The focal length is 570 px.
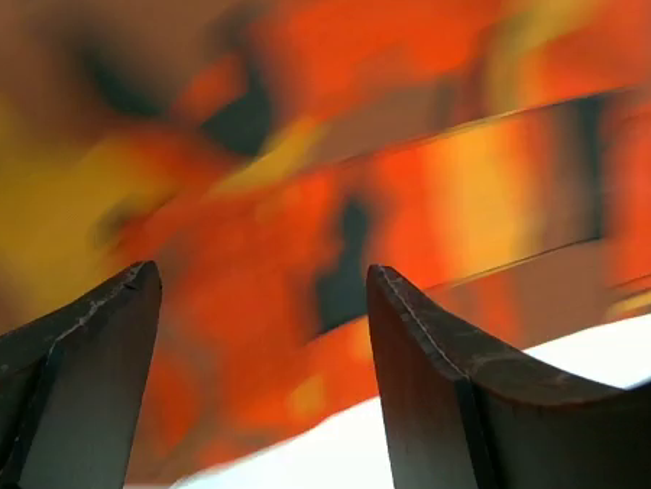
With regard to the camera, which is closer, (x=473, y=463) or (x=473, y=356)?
(x=473, y=463)

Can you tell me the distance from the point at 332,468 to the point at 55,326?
0.22 meters

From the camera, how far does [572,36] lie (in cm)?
21.8

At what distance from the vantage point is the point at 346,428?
276 mm

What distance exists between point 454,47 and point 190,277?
0.413ft

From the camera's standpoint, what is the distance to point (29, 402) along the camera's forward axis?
75 mm

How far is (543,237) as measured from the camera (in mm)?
248

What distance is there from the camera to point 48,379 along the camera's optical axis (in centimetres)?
8.1

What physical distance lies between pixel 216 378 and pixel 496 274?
0.406 ft

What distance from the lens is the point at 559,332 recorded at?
10.89 inches

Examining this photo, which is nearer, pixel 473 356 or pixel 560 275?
pixel 473 356

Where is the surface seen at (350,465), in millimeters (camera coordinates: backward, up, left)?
(-286, -108, -12)

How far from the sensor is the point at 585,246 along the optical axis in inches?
10.21

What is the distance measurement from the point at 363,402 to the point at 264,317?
8.4 cm

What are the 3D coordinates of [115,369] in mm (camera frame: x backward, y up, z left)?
(-112, -25, 42)

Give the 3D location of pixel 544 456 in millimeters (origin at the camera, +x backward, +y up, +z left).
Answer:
(-53, -19, -20)

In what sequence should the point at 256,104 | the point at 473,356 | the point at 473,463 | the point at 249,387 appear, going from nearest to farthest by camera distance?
the point at 473,463, the point at 473,356, the point at 256,104, the point at 249,387

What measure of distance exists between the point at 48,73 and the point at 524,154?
0.18 m

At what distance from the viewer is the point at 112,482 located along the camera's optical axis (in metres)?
0.11

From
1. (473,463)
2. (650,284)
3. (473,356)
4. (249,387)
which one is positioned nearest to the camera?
(473,463)

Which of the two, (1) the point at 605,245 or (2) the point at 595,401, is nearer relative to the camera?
(2) the point at 595,401

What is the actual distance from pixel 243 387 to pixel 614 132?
18.3cm

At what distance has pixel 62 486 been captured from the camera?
3.44 inches
